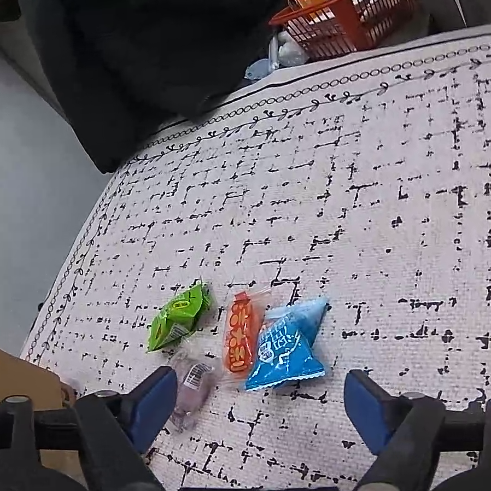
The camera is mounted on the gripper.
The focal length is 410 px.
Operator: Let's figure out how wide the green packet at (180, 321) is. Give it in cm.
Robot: 3.0 cm.
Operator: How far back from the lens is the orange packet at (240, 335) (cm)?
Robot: 25.0 cm.
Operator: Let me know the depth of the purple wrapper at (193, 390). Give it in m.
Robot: 0.257 m.
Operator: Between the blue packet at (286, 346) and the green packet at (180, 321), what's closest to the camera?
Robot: The blue packet.
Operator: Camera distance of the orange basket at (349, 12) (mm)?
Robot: 377 mm.
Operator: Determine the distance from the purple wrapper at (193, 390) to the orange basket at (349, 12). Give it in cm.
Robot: 41.3 cm.
